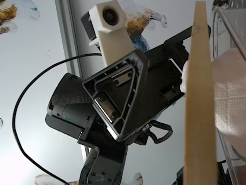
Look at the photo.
<question>depth from camera for the spot at pixel (108,171)
Measure in centimetres.</question>
<answer>39.9 centimeters</answer>
<question>In this picture, how far from the camera is the spot at pixel (131,24) (centimetres)?</question>
<answer>67.4 centimeters</answer>
<question>Roughly how far is the spot at pixel (14,119) from the spot at pixel (37,84) in the actual scene (centimetres)?</question>
<answer>12.1 centimeters</answer>
<question>the depth at the spot at pixel (2,124) (centimetres)?</question>
<answer>81.5 centimeters</answer>
